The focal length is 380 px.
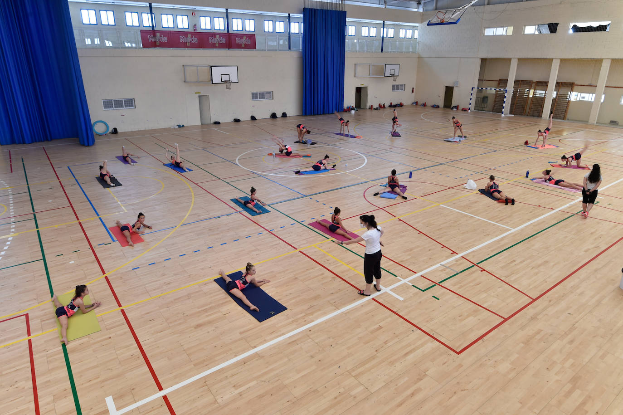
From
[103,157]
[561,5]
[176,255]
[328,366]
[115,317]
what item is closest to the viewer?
[328,366]

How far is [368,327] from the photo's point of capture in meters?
7.22

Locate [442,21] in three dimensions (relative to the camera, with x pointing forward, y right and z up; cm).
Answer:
(3431, 1186, 1690)

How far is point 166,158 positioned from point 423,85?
32.0 metres

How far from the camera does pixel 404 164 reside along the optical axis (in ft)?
59.9

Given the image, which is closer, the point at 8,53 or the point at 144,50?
the point at 8,53

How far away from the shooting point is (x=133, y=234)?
10.9m

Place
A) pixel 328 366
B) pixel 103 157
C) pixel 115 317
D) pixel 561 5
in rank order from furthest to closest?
1. pixel 561 5
2. pixel 103 157
3. pixel 115 317
4. pixel 328 366

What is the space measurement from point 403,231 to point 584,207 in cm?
635

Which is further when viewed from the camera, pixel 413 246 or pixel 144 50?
pixel 144 50

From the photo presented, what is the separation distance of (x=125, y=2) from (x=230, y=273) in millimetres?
24359

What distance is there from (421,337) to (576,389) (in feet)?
7.83

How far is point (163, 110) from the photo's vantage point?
27297 millimetres

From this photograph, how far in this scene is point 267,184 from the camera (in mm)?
15469

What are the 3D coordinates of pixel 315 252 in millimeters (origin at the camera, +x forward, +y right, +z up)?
(9992, 102, -1197)

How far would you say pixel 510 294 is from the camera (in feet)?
27.0

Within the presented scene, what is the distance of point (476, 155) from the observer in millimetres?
20344

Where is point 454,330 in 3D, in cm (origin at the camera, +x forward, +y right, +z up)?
(711, 268, -232)

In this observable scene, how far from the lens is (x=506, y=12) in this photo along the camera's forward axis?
1320 inches

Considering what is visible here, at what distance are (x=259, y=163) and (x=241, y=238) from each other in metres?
8.50

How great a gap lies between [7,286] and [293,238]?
6.74 metres

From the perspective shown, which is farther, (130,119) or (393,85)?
(393,85)

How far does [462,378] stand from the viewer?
19.7 feet
